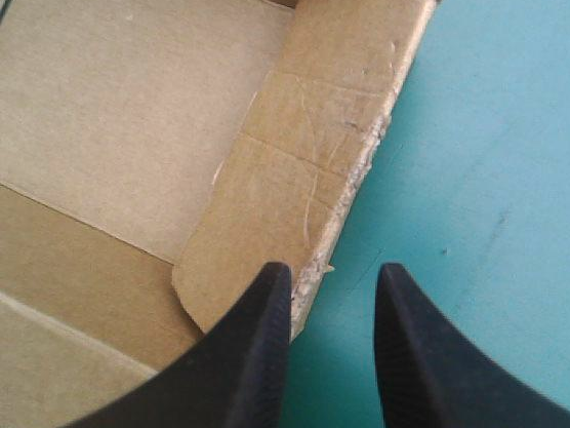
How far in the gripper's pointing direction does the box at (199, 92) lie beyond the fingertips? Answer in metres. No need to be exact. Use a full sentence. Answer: Depth-wise, along the approach, the box at (199, 92) lies in front of the fingers by 0.20 m.
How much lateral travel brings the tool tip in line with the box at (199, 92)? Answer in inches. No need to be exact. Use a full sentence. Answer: To be in line with the box at (199, 92), the fingertips should slide 3 in to the left.
